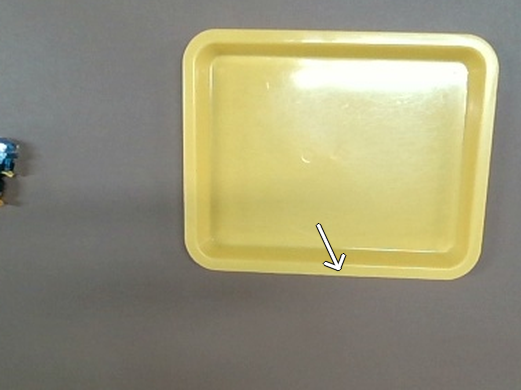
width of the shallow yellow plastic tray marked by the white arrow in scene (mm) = 331
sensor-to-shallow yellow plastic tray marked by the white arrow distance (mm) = 603
